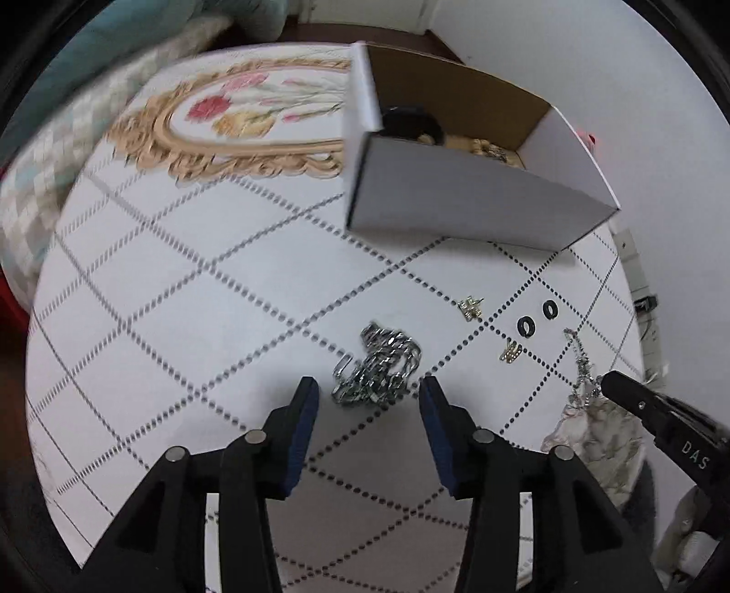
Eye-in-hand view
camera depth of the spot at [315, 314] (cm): 13.7
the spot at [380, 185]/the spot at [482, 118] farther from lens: spot at [482, 118]
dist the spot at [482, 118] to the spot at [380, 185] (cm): 15.4
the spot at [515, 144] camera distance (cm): 20.5
